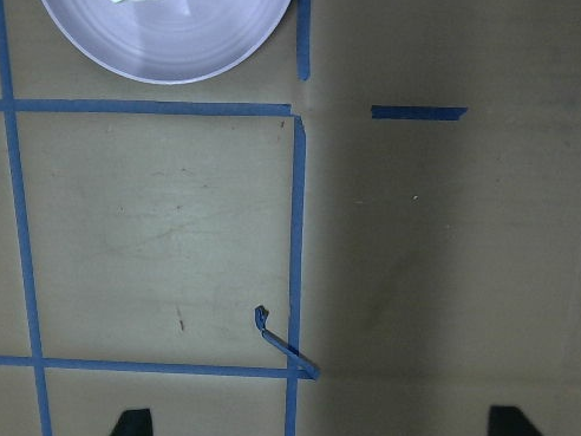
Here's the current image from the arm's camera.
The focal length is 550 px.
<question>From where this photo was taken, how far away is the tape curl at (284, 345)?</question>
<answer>49.6cm</answer>
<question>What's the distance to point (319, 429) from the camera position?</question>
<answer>52.2cm</answer>
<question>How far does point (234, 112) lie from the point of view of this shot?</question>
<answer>43.8cm</answer>
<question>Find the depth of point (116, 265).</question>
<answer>48.1cm</answer>
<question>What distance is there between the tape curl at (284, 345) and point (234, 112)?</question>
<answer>21.2cm</answer>
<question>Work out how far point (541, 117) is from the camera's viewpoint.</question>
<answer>43.0cm</answer>
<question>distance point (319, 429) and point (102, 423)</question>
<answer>21.1cm</answer>
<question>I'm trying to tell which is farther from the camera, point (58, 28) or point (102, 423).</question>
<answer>point (102, 423)</answer>
